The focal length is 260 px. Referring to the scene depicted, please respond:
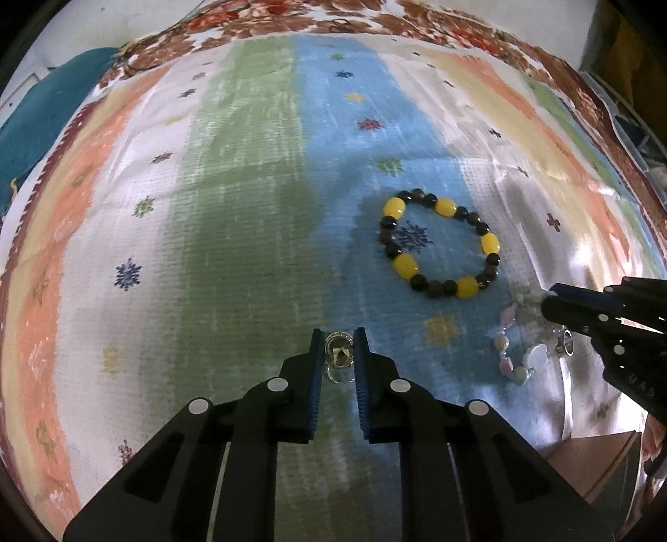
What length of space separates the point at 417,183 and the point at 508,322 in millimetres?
112

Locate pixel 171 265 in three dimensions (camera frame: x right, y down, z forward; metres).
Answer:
(-0.103, -0.006, 0.133)

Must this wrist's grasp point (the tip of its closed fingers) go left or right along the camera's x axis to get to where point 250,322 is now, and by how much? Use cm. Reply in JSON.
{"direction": "left", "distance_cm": 4.5}

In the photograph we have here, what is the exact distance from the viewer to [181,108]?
199 millimetres

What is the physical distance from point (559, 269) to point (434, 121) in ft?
0.577

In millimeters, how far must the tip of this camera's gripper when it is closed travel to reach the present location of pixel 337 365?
16

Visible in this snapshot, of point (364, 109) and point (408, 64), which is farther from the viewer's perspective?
point (408, 64)

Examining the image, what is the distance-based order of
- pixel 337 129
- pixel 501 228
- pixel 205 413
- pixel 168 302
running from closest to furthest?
pixel 205 413, pixel 168 302, pixel 501 228, pixel 337 129

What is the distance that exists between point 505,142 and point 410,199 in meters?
0.164

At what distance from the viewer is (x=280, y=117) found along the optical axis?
193mm

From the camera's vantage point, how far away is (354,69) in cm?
24.3

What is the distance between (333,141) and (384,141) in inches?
1.63

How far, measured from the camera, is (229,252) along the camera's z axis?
0.141 meters

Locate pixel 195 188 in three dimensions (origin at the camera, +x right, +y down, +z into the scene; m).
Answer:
(-0.104, -0.064, 0.158)

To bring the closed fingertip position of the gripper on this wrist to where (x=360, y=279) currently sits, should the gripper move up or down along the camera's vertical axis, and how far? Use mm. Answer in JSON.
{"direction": "up", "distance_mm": 33}

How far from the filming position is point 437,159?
0.587 ft

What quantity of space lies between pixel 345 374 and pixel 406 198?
114 millimetres

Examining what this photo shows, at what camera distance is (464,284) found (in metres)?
0.135

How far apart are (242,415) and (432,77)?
396mm

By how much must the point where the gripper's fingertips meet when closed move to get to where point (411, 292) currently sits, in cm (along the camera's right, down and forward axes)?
(4.1, -2.5, 0.8)

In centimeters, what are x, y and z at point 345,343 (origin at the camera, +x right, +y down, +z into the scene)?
(0.3, 3.3, 12.1)

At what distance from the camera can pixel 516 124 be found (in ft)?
0.756

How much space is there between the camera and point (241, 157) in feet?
0.563

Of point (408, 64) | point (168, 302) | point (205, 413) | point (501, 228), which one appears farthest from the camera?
point (408, 64)

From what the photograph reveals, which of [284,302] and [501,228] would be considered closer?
[284,302]

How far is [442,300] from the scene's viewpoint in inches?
5.41

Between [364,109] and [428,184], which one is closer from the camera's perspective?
[428,184]
